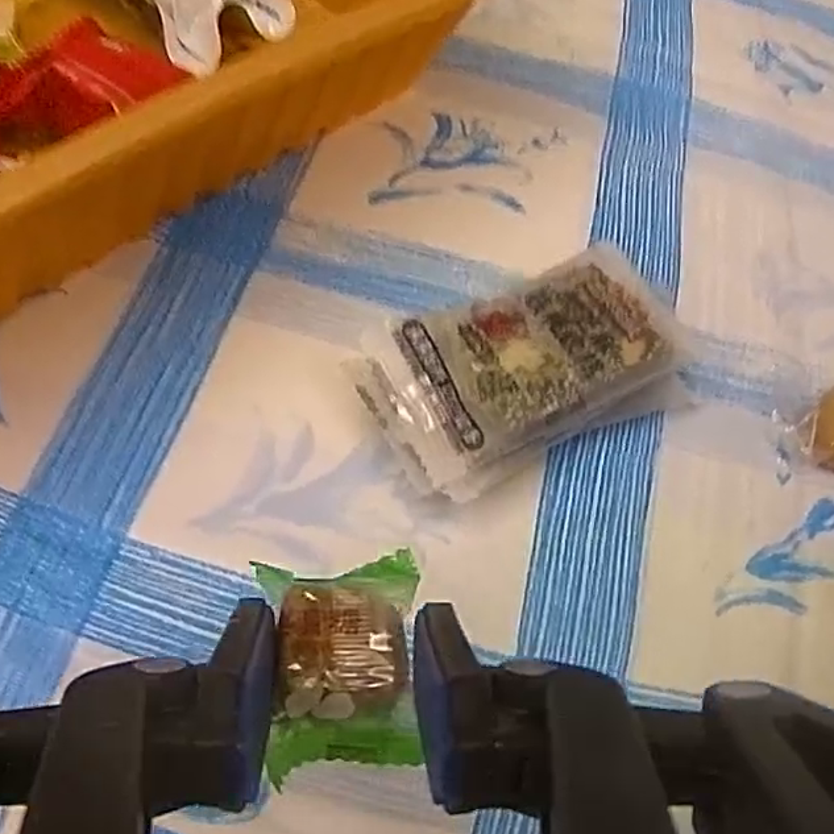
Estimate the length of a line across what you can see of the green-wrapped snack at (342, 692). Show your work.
True size ≈ 2.9 cm
Edges: (336, 575), (346, 763)
Size in the image = √((346 − 336)² + (763 − 575)²) = 188 px
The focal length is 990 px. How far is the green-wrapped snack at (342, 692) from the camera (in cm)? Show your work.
Depth = focal length × true size / size in the image = 990 × 2.9 / 188 = 15.3 cm
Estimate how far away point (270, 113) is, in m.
0.26
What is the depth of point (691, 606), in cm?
21.9
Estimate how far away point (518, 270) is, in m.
0.28
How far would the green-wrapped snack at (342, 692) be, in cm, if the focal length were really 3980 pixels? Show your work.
Depth = focal length × true size / size in the image = 3980 × 2.9 / 188 = 61.4 cm
